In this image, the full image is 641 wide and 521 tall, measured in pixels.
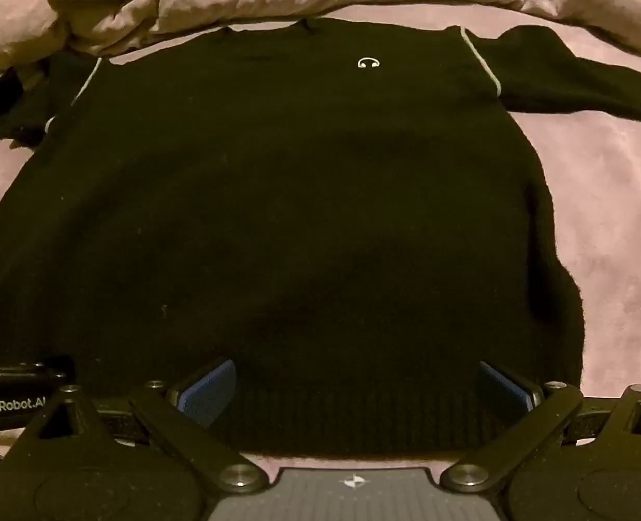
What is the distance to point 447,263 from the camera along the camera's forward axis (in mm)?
258

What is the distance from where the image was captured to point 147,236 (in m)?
0.301

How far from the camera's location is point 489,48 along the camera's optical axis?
0.447 m

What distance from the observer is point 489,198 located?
0.293m

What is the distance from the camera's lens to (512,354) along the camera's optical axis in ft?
0.727

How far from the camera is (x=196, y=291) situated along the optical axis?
270mm

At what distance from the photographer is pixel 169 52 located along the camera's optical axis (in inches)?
21.64

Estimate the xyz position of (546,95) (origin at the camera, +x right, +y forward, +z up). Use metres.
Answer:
(0.265, 0.383, 0.201)

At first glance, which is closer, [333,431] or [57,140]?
[333,431]

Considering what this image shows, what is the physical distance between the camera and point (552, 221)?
263 millimetres

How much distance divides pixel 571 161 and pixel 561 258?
135 mm

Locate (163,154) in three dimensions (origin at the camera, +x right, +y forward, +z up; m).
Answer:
(-0.159, 0.364, 0.107)

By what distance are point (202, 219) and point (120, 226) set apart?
0.080 meters

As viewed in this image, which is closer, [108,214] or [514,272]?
[514,272]

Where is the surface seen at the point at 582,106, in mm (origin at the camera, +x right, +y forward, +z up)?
(323, 385, 199)

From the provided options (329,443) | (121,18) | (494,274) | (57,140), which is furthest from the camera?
(121,18)

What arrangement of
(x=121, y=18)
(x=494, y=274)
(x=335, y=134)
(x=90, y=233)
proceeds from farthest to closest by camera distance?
(x=121, y=18) > (x=335, y=134) > (x=90, y=233) > (x=494, y=274)

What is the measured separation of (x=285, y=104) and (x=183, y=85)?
0.171 meters

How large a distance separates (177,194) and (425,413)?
0.263 metres

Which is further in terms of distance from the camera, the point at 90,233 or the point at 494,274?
the point at 90,233

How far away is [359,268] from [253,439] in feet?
0.427

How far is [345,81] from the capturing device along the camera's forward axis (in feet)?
1.413

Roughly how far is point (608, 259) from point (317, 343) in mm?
243
